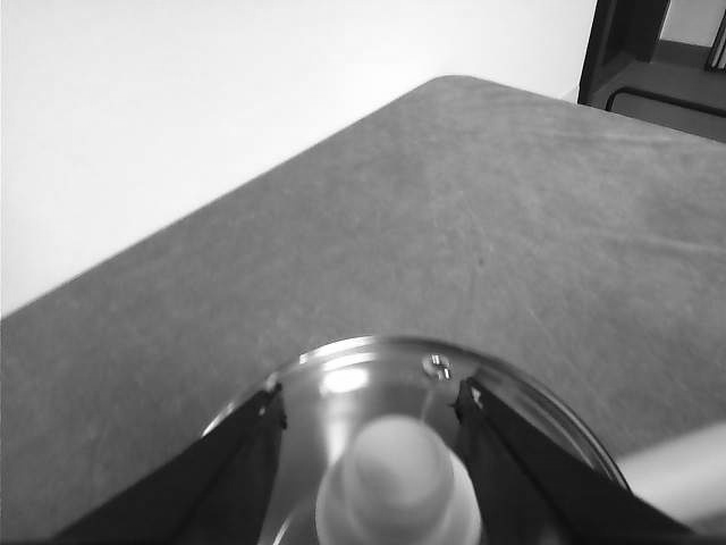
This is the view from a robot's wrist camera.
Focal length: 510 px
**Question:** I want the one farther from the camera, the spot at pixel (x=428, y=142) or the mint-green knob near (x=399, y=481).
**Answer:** The spot at pixel (x=428, y=142).

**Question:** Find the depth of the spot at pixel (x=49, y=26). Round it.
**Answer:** About 39 cm.

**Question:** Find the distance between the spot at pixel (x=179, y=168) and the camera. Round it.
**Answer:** About 53 cm.

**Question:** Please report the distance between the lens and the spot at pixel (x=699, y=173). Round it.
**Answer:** About 58 cm.

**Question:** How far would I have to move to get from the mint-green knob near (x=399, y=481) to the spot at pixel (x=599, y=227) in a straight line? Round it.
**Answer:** About 45 cm.

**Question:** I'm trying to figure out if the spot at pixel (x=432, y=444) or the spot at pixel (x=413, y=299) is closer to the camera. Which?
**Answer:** The spot at pixel (x=432, y=444).

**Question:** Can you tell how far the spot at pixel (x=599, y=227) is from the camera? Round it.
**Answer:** About 52 cm.

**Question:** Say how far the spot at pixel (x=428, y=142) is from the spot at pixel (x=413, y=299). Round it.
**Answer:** About 28 cm.

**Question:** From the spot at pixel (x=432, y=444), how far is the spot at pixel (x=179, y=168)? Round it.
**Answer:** About 46 cm.

